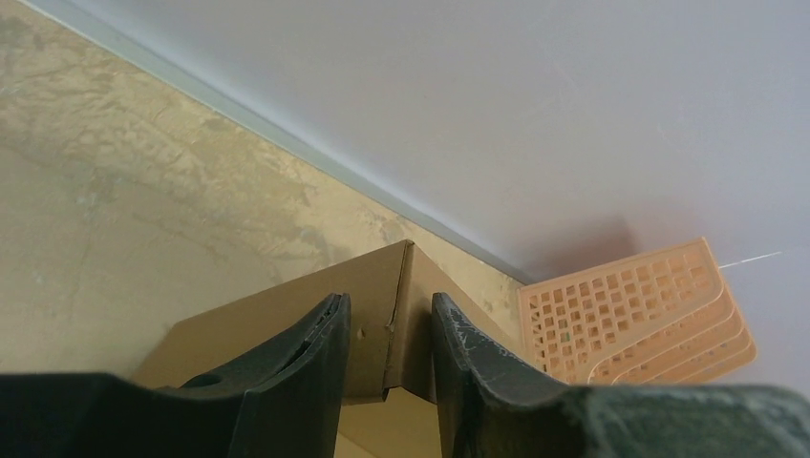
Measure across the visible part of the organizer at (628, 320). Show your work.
Physical size ≈ 31.8 cm
Opposite edges: (535, 354), (734, 299)
Size in pixels = √((734 - 535)² + (354 - 299)²) = 206 px
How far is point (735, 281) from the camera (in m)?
0.761
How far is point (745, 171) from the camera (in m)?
0.504
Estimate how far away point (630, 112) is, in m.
0.414
